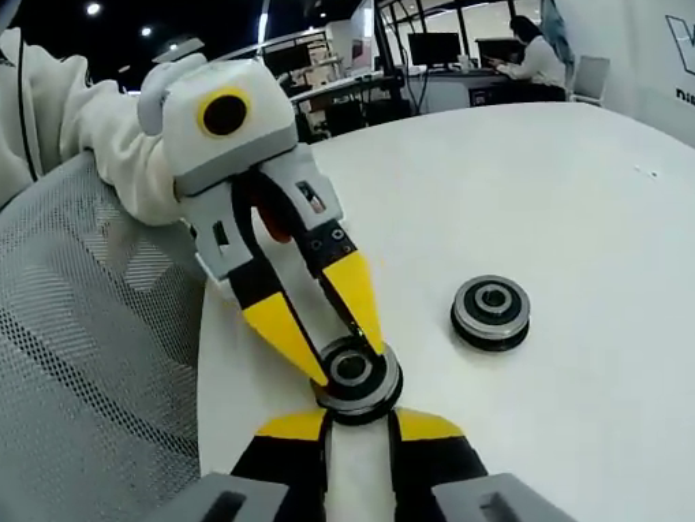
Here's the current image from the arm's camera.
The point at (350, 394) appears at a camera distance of 11.5 centimeters.
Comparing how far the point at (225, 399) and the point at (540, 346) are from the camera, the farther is the point at (225, 399).
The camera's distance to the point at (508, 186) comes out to 25.8 centimeters.
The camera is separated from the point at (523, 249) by 18.3 centimeters.
